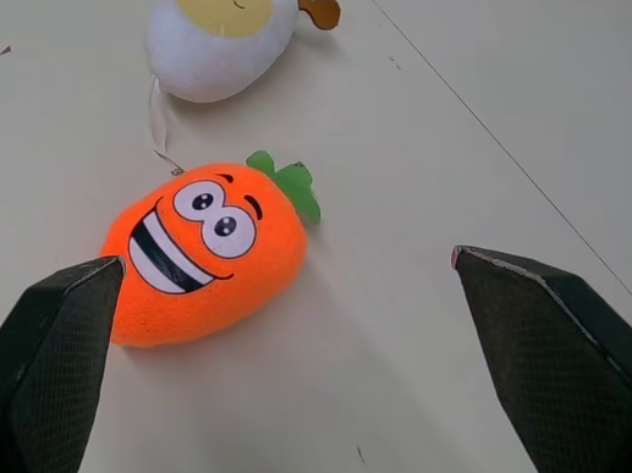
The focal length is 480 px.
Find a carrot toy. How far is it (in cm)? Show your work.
Position in the image: (209, 253)
Edges: (159, 187), (228, 325)
Size in pixels = sqrt((228 - 159)**2 + (325 - 187)**2) = 154 px
Actual size ~ 6.0 cm
Depth = focal length * actual size / size in pixels = 480 * 6.0 / 154 = 18.7 cm
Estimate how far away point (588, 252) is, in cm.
28.2
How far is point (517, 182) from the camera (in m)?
0.29
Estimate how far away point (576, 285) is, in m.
0.07
